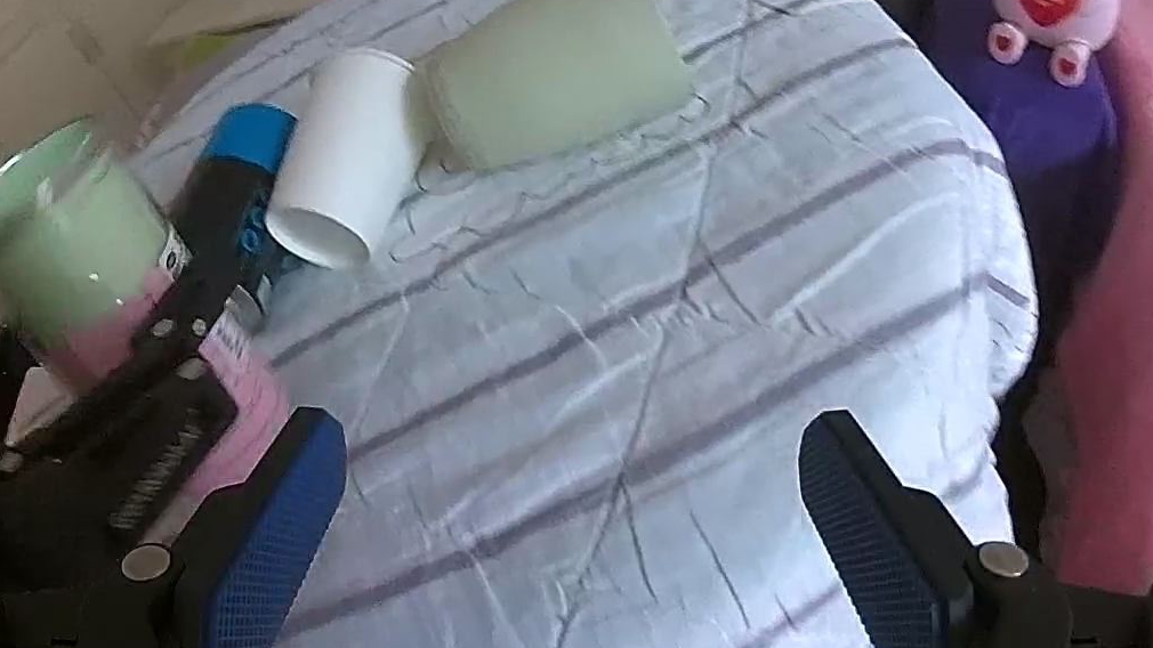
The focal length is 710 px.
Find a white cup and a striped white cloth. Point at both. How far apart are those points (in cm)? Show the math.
White cup: at (363, 127), depth ~ 30.8 cm
Striped white cloth: at (572, 636), depth ~ 18.1 cm
Gap in the image plane ~ 19.0 cm
Depth gap = 30.8 - 18.1 = 12.7 cm
Total distance = sqrt(gap in the image plane**2 + depth gap**2) = sqrt(19.0**2 + 12.7**2) = 22.9 cm
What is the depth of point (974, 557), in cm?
7.2
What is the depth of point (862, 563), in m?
0.088
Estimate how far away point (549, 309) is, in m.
0.265
